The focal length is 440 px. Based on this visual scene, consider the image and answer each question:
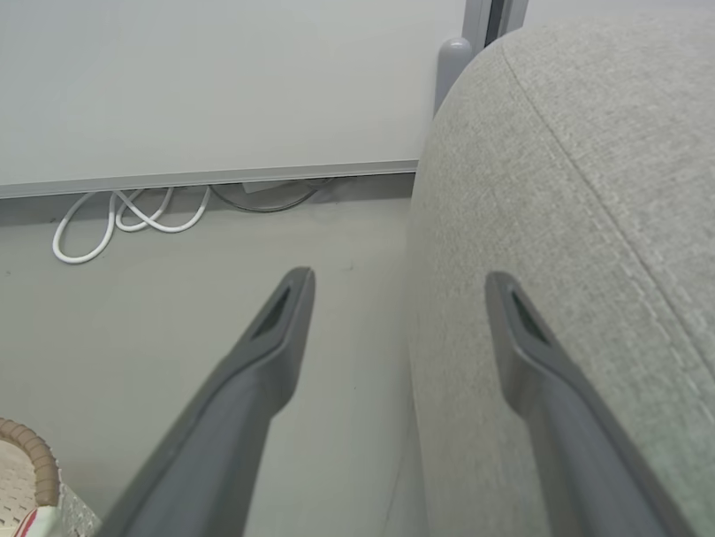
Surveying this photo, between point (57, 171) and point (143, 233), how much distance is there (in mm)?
123

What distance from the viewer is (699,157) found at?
0.115 metres

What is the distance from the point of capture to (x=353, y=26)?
1.526 ft

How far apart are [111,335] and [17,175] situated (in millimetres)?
249

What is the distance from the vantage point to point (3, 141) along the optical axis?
0.534 metres

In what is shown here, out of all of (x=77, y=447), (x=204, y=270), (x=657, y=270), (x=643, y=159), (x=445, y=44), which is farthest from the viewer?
(x=204, y=270)

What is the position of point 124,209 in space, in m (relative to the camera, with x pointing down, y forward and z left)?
(-0.086, 0.654, 0.334)

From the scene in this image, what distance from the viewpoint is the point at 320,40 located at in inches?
18.62

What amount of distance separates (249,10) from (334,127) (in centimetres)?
15.8

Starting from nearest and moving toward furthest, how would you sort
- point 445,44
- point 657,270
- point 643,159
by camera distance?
point 657,270
point 643,159
point 445,44

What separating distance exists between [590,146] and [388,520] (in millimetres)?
343

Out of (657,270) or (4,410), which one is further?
(4,410)

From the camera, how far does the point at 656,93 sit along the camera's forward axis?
0.143 meters

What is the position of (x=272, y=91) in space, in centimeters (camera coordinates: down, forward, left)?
(-20.6, 51.1, 9.8)

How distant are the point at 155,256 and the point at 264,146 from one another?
20.4 centimetres

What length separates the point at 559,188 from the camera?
0.458ft

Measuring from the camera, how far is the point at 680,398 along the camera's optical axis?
0.085 meters

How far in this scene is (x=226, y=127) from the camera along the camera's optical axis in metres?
0.541

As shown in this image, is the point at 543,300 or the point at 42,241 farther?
the point at 42,241

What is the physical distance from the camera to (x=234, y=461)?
6.9 cm

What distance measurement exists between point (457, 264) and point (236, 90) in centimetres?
42.2

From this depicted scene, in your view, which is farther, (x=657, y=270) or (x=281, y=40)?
(x=281, y=40)

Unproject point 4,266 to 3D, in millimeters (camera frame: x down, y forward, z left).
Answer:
(-2, 591, 452)
